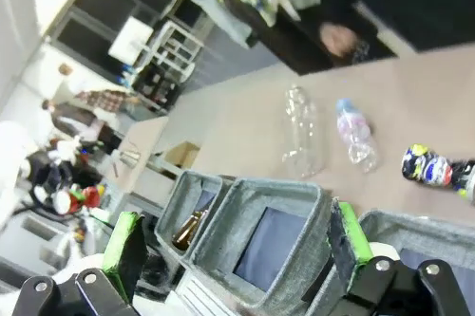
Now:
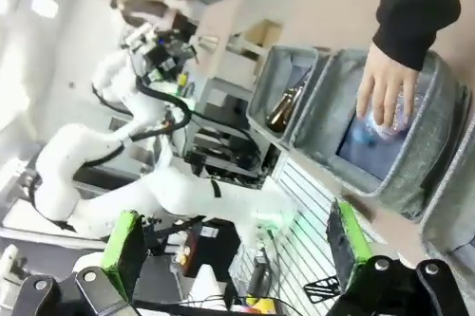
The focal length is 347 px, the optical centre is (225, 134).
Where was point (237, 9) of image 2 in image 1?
[161, 129]
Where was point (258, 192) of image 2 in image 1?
[163, 304]
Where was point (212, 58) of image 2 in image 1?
[131, 173]
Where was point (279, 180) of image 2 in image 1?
[182, 295]
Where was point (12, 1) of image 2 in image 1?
out of view
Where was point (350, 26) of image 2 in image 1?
[255, 157]
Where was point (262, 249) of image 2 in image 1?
out of view
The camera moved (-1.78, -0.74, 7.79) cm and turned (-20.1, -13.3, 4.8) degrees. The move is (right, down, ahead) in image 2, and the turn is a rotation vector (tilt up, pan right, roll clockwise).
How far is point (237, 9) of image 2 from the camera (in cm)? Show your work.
Match in image 1: (161, 129)
Lens distortion: too large to triangulate
Depth ≈ 232.6 cm
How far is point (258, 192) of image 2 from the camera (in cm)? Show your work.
Match in image 1: (163, 304)
Lens distortion: too large to triangulate
Depth ≈ 107.0 cm
